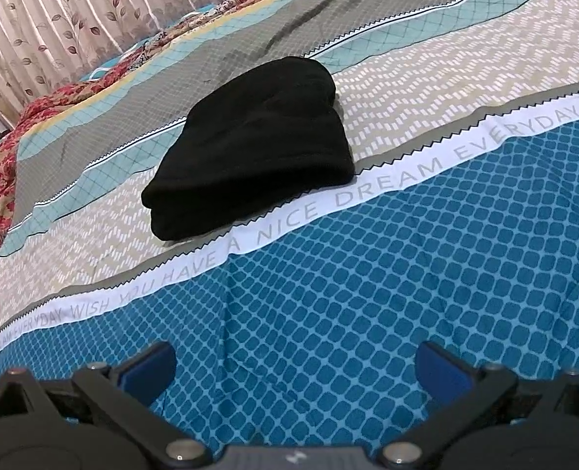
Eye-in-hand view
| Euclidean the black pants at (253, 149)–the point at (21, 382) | 28.2 centimetres |
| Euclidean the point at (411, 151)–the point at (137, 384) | 28.1 centimetres |
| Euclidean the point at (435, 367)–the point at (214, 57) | 71.5 centimetres |
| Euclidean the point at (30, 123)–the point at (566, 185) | 141.6 centimetres |
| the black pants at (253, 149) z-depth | 32.4 centimetres |
